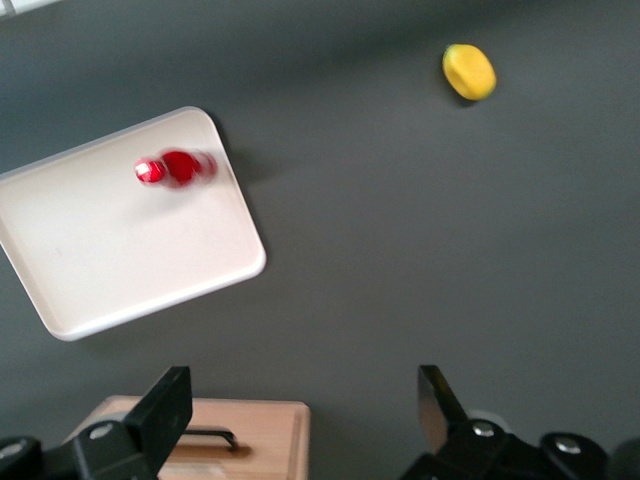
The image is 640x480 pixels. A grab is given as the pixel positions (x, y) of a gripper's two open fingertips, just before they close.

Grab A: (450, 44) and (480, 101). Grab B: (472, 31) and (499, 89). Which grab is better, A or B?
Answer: A

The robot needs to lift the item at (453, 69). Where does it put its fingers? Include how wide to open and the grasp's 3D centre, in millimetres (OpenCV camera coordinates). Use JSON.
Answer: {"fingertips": [[443, 92], [488, 55]], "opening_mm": 81, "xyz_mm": [203, -240, 550]}

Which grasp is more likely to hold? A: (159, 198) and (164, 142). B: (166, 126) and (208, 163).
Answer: A

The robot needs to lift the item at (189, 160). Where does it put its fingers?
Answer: [[158, 196], [165, 145]]

